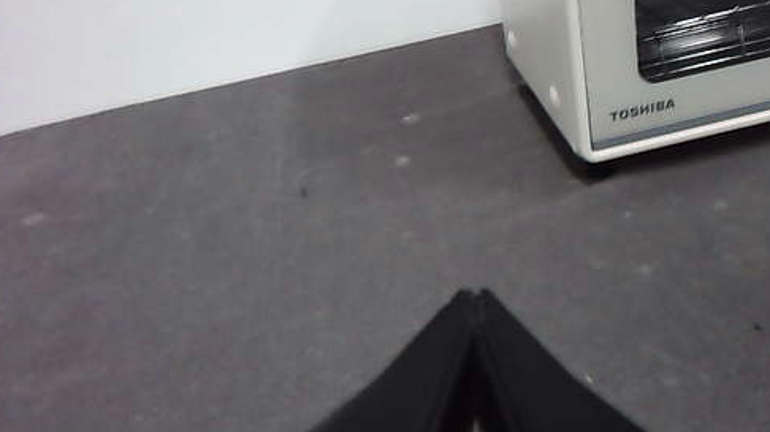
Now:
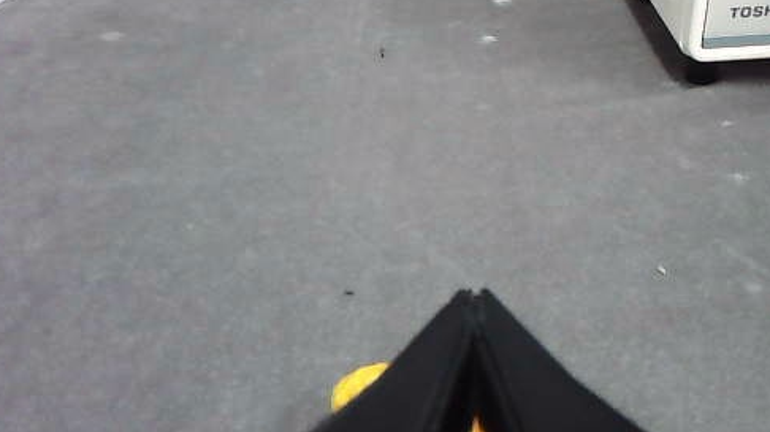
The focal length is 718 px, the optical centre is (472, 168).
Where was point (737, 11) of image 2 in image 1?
[616, 115]
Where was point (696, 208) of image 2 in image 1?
[611, 308]
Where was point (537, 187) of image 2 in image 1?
hidden
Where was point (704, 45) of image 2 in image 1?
[594, 147]
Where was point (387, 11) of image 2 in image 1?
[303, 147]
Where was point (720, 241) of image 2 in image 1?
[636, 339]
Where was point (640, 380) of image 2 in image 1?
out of view
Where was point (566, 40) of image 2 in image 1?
[474, 151]
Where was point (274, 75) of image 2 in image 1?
[202, 235]
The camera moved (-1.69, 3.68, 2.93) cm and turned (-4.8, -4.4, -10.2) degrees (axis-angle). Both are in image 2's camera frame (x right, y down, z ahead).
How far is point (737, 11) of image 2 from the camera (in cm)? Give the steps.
In image 1: (616, 115)
Lens distortion: small
Corrected for the turn = (616, 115) rotated by (4.8, 4.4, 10.2) degrees = (688, 85)
Disparity in y = 85 − 11 = 74 px
Pixels from centre = 85 − 168 = -83 px
Depth = (focal length × move down − pixels from centre × move ahead) / disparity = (718 × 3.68 − (-83) × 2.93) / 74 = (2642.24 − (-243.19)) / 74 = 2885.43 / 74 = 39.0 cm
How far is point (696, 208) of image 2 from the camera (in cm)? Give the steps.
In image 1: (611, 308)
Lens distortion: small
Corrected for the turn = (611, 308) rotated by (4.8, 4.4, 10.2) degrees = (645, 276)
Disparity in y = 276 − 208 = 68 px
Pixels from centre = 276 − 168 = 108 px
Depth = (focal length × move down − pixels from centre × move ahead) / disparity = (718 × 3.68 − 108 × 2.93) / 68 = (2642.24 − 316.44) / 68 = 2325.8 / 68 = 34.2 cm
